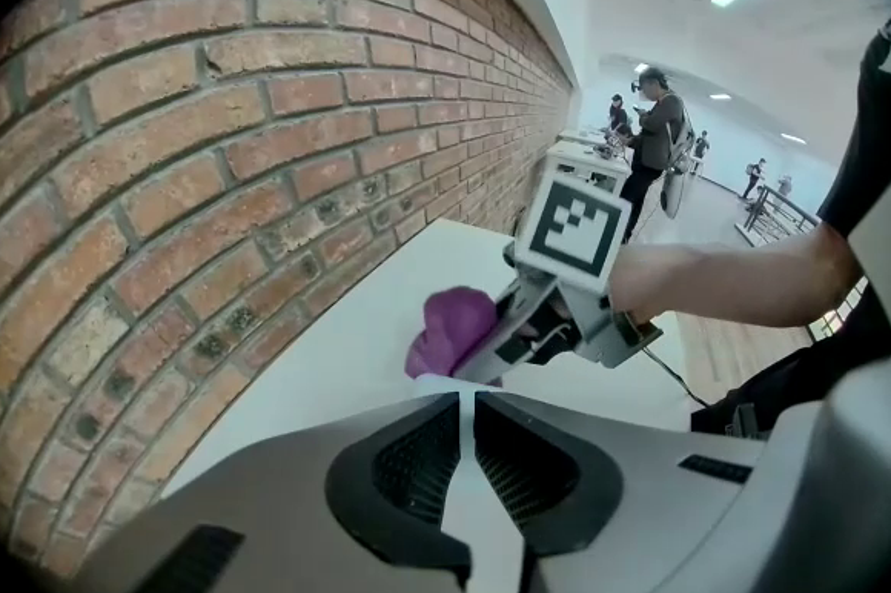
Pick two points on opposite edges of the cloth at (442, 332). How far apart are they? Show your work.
Real span ≈ 10.6 cm
Endpoints: (406, 372), (481, 292)
Apparent span = √((481 − 406)² + (372 − 292)²) = 110 px
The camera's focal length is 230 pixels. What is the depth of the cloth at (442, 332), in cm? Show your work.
Distance from the camera = focal length × real span ÷ apparent span = 230 × 10.6 ÷ 110 = 22.2 cm
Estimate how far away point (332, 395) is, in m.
0.28
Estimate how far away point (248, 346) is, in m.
0.25
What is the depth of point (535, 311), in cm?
16.6
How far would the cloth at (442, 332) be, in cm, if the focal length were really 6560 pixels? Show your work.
Distance from the camera = focal length × real span ÷ apparent span = 6560 × 10.6 ÷ 110 = 632.1 cm
